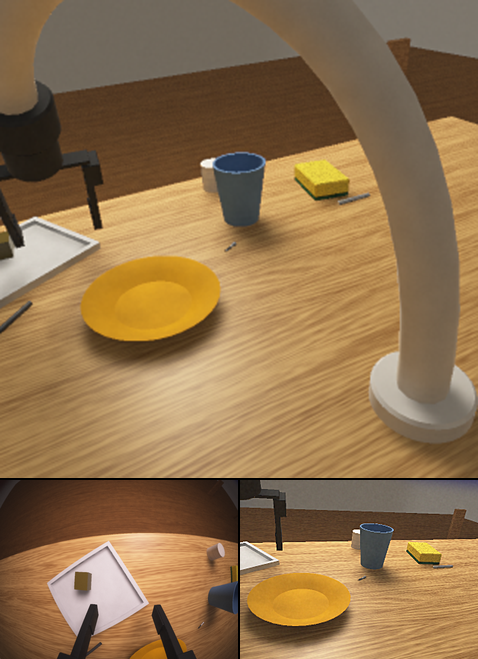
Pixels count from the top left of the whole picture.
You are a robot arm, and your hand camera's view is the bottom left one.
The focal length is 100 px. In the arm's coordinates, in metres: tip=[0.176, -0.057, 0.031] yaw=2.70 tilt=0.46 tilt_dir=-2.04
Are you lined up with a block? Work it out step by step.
Block: pixel (83, 581)
Where the gripper would land: (124, 605)
Gap right in the image ≈ -0.076 m
Gap up in the image ≈ 0.046 m
Image right, in the arm's axes = (cos(yaw), sin(yaw)) = (cos(2.70), sin(2.70)) = (-0.904, 0.427)
Image up, in the arm's axes = (-sin(yaw), cos(yaw)) = (-0.427, -0.904)
Move = gap right · image right + gap up · image up = -0.076 · (-0.904, 0.427) + 0.046 · (-0.427, -0.904) = (0.049, -0.074) m
Goal = tip + move = (0.176, -0.057) + (0.049, -0.074) = (0.225, -0.131) m
Distance to move = √(0.049² + (-0.074)²) = 0.089 m
Lined up (within 0.02 m)? 0.089 ≥ 0.02, so no
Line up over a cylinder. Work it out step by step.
Cylinder: pixel (215, 552)
Where the gripper would land: (124, 605)
Gap right in the image ≈ 0.241 m
Gap up in the image ≈ 0.119 m
Image right, in the arm's axes = (cos(yaw), sin(yaw)) = (cos(2.70), sin(2.70)) = (-0.904, 0.427)
Image up, in the arm's axes = (-sin(yaw), cos(yaw)) = (-0.427, -0.904)
Move = gap right · image right + gap up · image up = 0.241 · (-0.904, 0.427) + 0.119 · (-0.427, -0.904) = (-0.269, -0.005) m
Goal = tip + move = (0.176, -0.057) + (-0.269, -0.005) = (-0.093, -0.062) m
Distance to move = √((-0.269)² + (-0.005)²) = 0.269 m
Lined up already (within 0.02 m)? 0.269 ≥ 0.02, so no
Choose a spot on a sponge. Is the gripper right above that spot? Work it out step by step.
Sponge: pixel (232, 573)
Where the gripper would land: (124, 605)
Gap right in the image ≈ 0.396 m
Gap up in the image ≈ 0.066 m
Image right, in the arm's axes = (cos(yaw), sin(yaw)) = (cos(2.70), sin(2.70)) = (-0.904, 0.427)
Image up, in the arm's axes = (-sin(yaw), cos(yaw)) = (-0.427, -0.904)
Move = gap right · image right + gap up · image up = 0.396 · (-0.904, 0.427) + 0.066 · (-0.427, -0.904) = (-0.386, 0.109) m
Goal = tip + move = (0.176, -0.057) + (-0.386, 0.109) = (-0.210, 0.052) m
Distance to move = √((-0.386)² + 0.109²) = 0.401 m
Lined up (within 0.02 m)? 0.401 ≥ 0.02, so no
